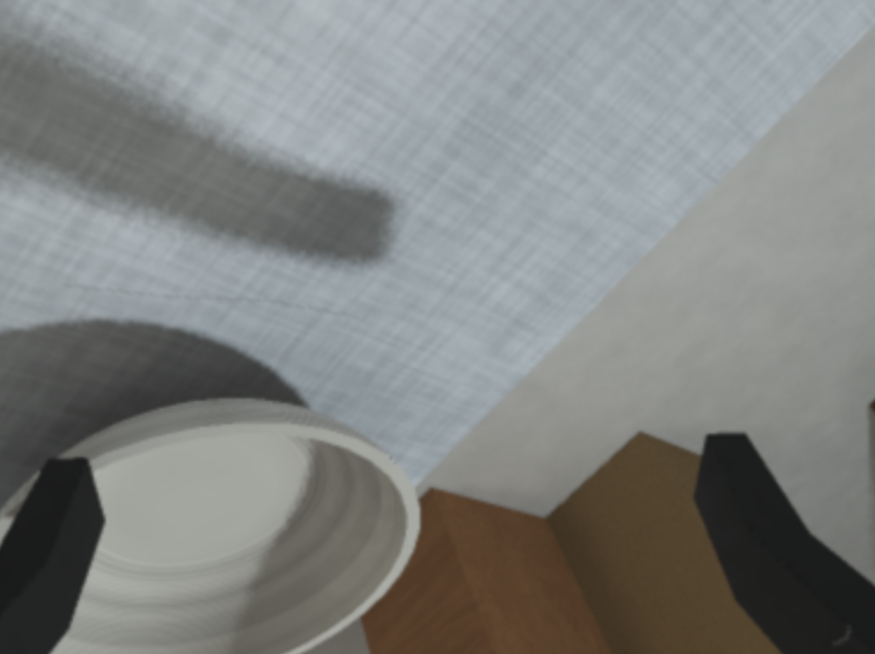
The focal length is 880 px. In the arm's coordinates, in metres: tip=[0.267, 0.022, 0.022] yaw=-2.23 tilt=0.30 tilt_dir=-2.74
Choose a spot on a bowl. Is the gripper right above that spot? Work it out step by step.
Bowl: pixel (228, 537)
Spot straight below the gripper: (347, 326)
Offset right in the picture ≈ -0.033 m
Offset up in the picture ≈ -0.057 m
Picture right, in the arm's axes = (cos(yaw), sin(yaw)) = (cos(-2.23), sin(-2.23)) = (-0.612, -0.790)
Picture up, in the arm's axes = (-sin(yaw), cos(yaw)) = (0.790, -0.612)
Move = offset right * picture right + offset up * picture up = -0.033 * (-0.612, -0.790) + (-0.057) * (0.790, -0.612) = (-0.025, 0.061) m
Target = tip + move = (0.267, 0.022) + (-0.025, 0.061) = (0.242, 0.083) m
Length of the move = sqrt((-0.025)^2 + 0.061^2) = 0.066 m
Lined up (within 0.02 m)? 0.066 >= 0.02, so no
